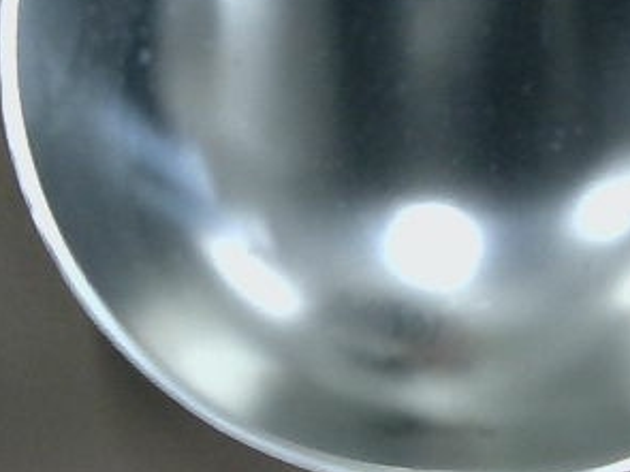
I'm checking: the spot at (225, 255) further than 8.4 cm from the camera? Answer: Yes
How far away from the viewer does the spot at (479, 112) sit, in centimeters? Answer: 14.1 cm
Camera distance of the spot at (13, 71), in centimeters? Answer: 13.0 cm
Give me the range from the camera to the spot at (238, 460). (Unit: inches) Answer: 6.1 in
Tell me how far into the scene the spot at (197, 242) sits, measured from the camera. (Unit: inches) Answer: 5.4 in
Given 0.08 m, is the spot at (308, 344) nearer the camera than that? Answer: No
